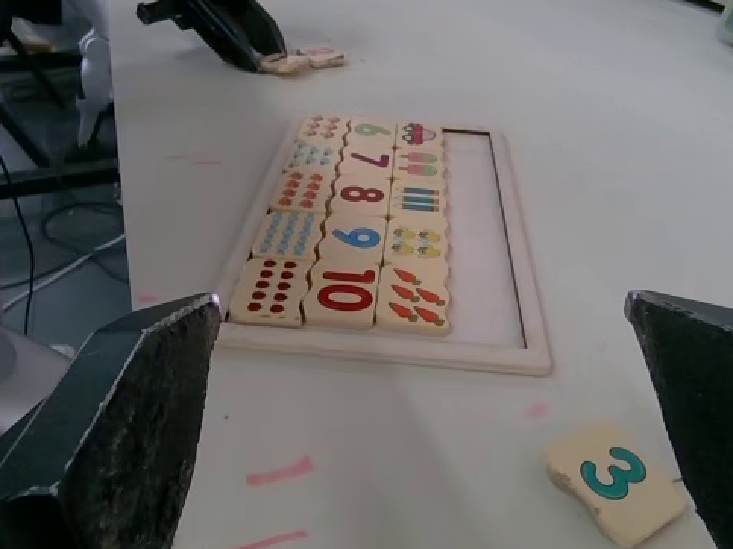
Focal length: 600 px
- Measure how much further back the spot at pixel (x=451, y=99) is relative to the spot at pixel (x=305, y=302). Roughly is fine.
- 172mm more distance.
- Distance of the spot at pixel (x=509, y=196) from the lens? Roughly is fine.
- That's 307mm.
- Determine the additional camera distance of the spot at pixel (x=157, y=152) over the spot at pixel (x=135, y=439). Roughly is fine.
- Around 267mm, I think.
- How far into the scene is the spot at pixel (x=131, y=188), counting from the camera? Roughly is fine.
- 306mm or so.
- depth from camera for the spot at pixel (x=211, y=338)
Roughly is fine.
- It's roughly 100mm from the lens.
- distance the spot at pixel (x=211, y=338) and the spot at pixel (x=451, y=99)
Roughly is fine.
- I get 343mm.
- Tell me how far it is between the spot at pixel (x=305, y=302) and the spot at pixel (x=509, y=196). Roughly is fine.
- ~132mm
